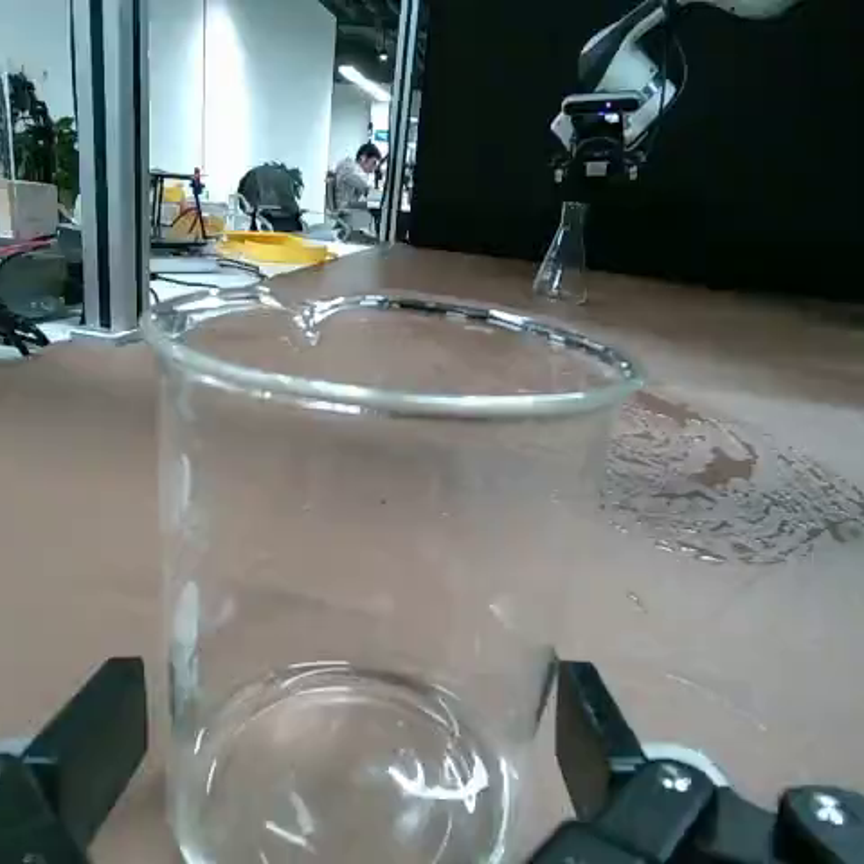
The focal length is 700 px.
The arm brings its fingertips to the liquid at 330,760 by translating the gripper 0.2 inches left, 0.9 inches down and 0.1 inches forward.
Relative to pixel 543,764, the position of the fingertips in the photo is higher.
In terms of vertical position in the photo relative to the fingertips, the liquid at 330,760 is further down.
